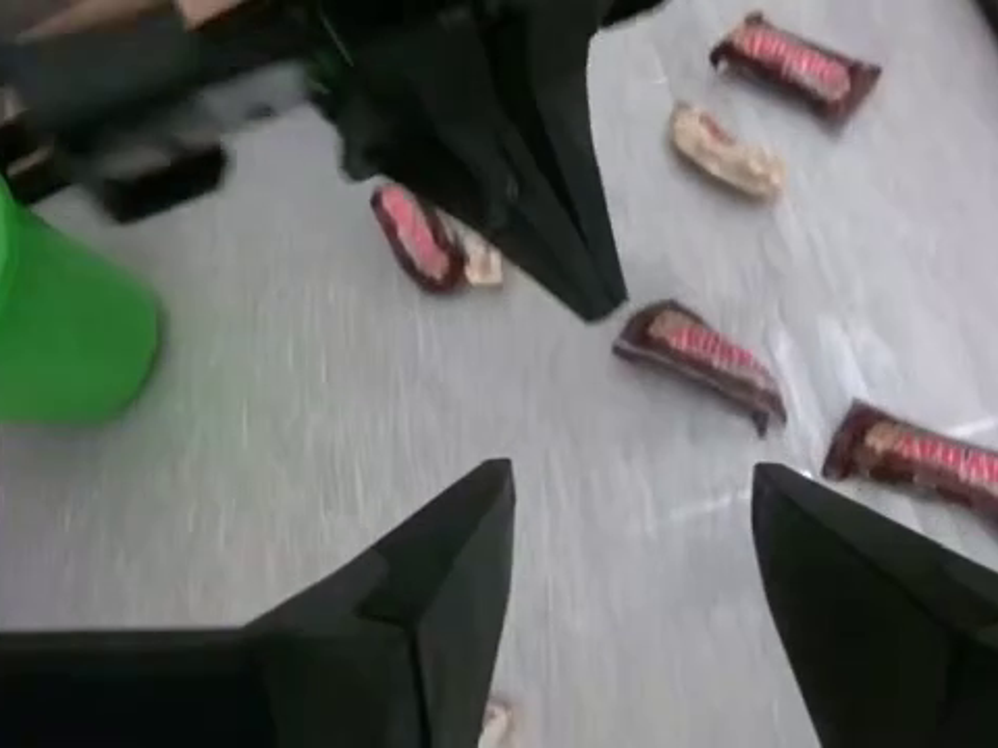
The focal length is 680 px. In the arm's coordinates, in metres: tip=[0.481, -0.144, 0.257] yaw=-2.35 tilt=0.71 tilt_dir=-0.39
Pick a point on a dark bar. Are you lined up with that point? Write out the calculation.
Dark bar: at (938, 466)
Going straight down, the gripper lands at: (747, 549)
Gap right in the image: about 0.088 m
Gap up in the image: about 0.035 m
Image right, in the arm's axes = (cos(yaw), sin(yaw)) = (cos(-2.35), sin(-2.35)) = (-0.703, -0.711)
Image up, in the arm's axes = (-sin(yaw), cos(yaw)) = (0.711, -0.703)
Move = gap right * image right + gap up * image up = 0.088 * (-0.703, -0.711) + 0.035 * (0.711, -0.703) = (-0.037, -0.087) m
Target = tip + move = (0.481, -0.144) + (-0.037, -0.087) = (0.444, -0.231) m
Length of the move = sqrt((-0.037)^2 + (-0.087)^2) = 0.095 m
Lined up (within 0.02 m)? 0.095 >= 0.02, so no
